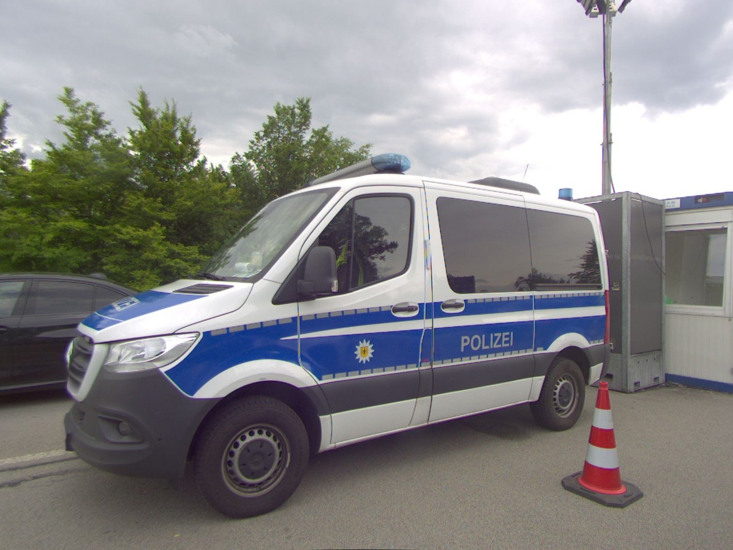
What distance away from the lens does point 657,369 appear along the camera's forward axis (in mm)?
6888

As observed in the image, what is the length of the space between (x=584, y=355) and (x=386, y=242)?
2.65 metres

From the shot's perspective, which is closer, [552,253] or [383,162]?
[383,162]

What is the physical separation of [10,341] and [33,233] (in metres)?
9.37

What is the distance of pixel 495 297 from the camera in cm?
407

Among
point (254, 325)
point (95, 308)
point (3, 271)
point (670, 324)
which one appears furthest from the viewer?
point (3, 271)

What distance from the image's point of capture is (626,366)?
629 cm

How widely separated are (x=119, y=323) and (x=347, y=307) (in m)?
1.42

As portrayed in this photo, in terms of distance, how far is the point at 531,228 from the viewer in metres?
5.05

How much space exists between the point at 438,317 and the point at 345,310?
0.87 metres

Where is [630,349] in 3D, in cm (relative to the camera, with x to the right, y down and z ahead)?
(372, 101, 634)

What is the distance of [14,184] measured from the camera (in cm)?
1397

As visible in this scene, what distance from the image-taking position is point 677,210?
273 inches

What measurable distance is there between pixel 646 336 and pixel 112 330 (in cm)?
738

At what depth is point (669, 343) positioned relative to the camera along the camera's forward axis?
7.01 meters

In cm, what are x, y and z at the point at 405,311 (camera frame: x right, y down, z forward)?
(30, 27, 345)

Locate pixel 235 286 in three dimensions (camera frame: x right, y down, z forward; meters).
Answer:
(-0.82, 0.07, 2.81)

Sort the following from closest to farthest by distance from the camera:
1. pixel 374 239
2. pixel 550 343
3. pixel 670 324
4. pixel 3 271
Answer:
pixel 374 239 → pixel 550 343 → pixel 670 324 → pixel 3 271

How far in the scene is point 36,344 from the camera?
490 centimetres

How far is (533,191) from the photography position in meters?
4.47

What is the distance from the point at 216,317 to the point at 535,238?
3.17 meters

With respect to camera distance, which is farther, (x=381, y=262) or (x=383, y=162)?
(x=381, y=262)

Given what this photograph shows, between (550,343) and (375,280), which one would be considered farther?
(550,343)
